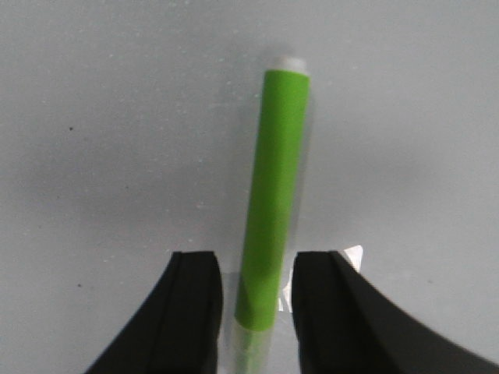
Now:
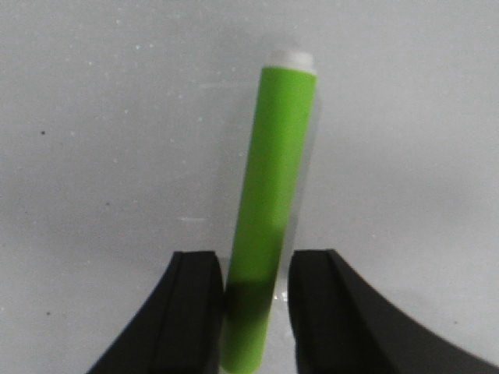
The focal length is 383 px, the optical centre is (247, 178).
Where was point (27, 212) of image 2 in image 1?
[60, 200]
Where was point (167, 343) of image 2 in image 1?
on the gripper
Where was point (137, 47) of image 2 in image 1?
[157, 58]
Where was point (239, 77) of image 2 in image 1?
[244, 83]
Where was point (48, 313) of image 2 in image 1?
[76, 290]
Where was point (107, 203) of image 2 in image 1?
[130, 192]
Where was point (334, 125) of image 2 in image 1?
[326, 124]
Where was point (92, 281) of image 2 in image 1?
[115, 261]
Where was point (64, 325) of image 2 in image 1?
[89, 300]
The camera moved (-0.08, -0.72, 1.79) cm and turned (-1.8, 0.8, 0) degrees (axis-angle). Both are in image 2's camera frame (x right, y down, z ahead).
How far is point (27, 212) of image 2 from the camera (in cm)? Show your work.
Match in image 1: (60, 200)
Lens distortion: small
With the camera's turn undone = (60, 200) rotated by (1.8, -0.8, 0) degrees = (54, 188)
Disparity in x = 54 - 27 = 27 px
Pixels from centre = 54 - 247 = -193 px
Depth = (focal length · move right - pixels from centre · move ahead) / disparity = (383 · (-0.08) - (-193) · 1.79) / 27 = (-30.64 - (-345.47)) / 27 = 314.83 / 27 = 11.7 cm
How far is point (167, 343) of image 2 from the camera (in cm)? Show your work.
Match in image 1: it moves with the camera, so can't triangulate
Depth by eye ≈ 7.4 cm
